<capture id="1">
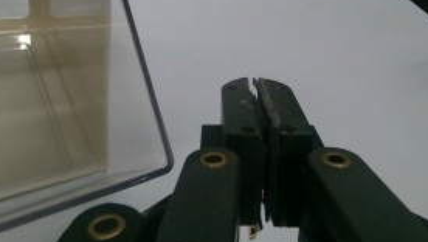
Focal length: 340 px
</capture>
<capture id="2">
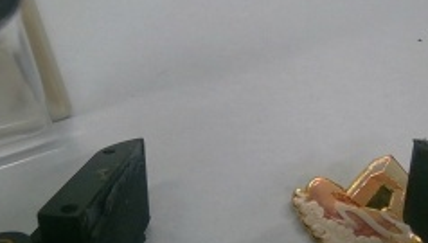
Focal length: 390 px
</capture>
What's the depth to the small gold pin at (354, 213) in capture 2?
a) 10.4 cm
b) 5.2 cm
a)
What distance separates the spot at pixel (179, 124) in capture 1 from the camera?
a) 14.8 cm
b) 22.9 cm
b)
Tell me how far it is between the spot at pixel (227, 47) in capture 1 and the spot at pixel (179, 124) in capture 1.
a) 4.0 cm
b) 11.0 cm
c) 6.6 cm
b)
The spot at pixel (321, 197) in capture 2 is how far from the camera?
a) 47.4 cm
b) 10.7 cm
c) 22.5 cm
b)
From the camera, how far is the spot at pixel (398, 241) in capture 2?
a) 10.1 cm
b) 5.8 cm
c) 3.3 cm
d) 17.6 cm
a)
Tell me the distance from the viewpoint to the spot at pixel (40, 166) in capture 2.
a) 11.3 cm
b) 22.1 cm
a)
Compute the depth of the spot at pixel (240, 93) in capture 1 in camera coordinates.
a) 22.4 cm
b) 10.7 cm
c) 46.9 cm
b)
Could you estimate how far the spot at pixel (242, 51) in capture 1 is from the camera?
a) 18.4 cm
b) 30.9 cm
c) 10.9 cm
b)
